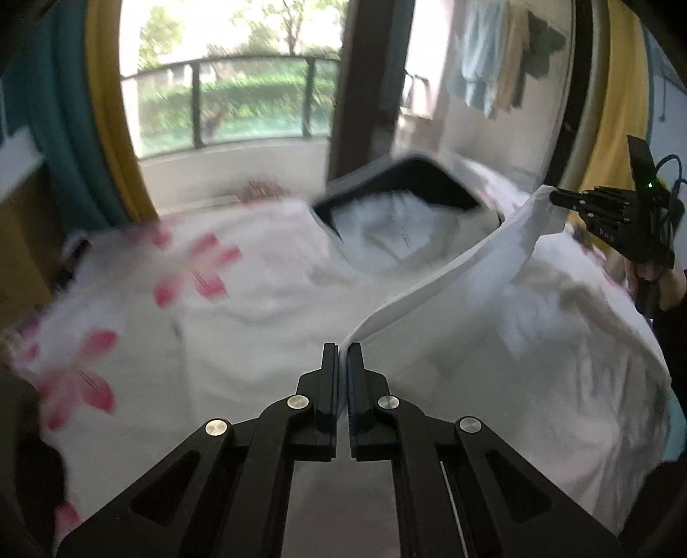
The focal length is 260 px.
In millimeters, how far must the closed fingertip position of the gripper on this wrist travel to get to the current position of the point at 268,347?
76

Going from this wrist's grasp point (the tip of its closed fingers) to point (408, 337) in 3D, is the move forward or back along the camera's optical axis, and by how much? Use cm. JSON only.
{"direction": "forward", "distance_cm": 6.6}

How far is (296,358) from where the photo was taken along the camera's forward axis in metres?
0.181

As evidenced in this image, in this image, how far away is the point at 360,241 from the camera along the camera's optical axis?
28.3 cm

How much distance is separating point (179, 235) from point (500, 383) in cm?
36.9

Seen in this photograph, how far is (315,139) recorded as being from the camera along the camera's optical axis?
161.9cm

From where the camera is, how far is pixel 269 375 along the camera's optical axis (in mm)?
166

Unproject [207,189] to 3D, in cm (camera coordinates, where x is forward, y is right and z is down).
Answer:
(147.6, -84.4, -59.5)

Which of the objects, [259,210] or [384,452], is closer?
[384,452]

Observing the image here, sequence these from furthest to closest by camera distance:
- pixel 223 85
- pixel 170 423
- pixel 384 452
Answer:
1. pixel 223 85
2. pixel 170 423
3. pixel 384 452

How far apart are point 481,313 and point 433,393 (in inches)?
3.95

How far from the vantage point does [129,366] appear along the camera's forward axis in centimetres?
14.8

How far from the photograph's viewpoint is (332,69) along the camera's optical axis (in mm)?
1340

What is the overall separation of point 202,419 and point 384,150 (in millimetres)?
477

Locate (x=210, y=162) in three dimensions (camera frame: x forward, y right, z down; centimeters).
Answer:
(139.3, -80.5, -74.5)

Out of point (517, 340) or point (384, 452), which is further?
point (517, 340)

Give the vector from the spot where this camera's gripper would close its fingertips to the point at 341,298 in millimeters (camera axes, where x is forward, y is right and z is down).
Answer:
(102, 2, -21)

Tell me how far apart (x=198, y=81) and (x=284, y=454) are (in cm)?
182.2

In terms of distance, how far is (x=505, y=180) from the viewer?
5.160 feet

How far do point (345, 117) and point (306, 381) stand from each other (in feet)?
1.301

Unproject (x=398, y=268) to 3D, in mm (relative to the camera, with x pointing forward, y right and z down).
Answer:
(270, 61, -15)

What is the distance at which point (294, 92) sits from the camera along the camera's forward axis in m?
1.394

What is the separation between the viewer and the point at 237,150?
1.418m

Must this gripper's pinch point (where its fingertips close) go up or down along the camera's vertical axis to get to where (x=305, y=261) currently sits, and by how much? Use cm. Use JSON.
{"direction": "up", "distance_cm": 5.6}

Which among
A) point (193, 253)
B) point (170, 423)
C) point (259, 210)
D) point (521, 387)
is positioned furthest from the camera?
point (259, 210)

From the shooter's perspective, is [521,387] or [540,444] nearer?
[540,444]

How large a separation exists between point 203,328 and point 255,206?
220mm
